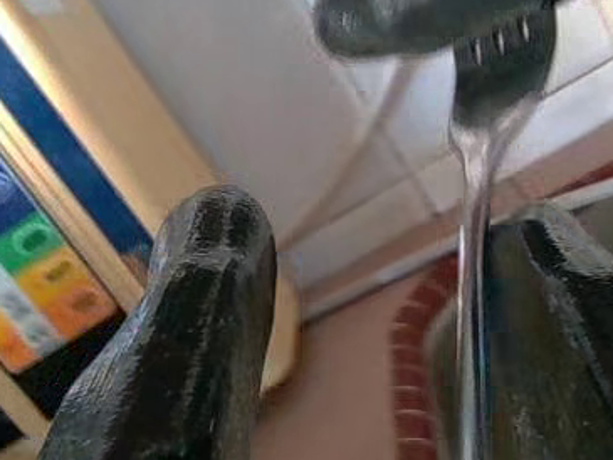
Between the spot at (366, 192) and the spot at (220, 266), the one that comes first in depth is the spot at (220, 266).
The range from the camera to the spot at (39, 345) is 34.4 centimetres.
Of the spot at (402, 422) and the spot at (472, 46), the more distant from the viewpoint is the spot at (402, 422).
